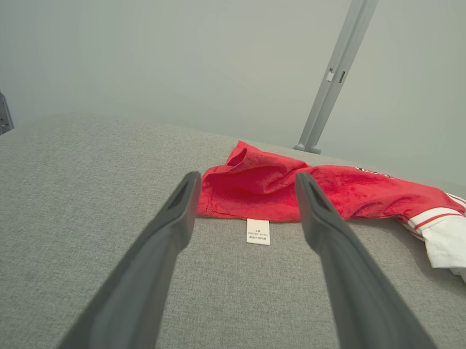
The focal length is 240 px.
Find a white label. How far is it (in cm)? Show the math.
Location: (258, 236)
Endpoints: (257, 244), (259, 219)
Size in the image = √((259 - 257)² + (244 - 219)²) = 25 px
Physical size ≈ 2.8 cm
Depth = focal length × physical size / size in the image = 240 × 2.8 / 25 = 26.9 cm
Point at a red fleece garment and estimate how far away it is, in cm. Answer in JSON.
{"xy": [248, 185], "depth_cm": 27.0}
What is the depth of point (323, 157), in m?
0.472
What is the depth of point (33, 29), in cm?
54.4
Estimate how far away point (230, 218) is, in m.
0.265
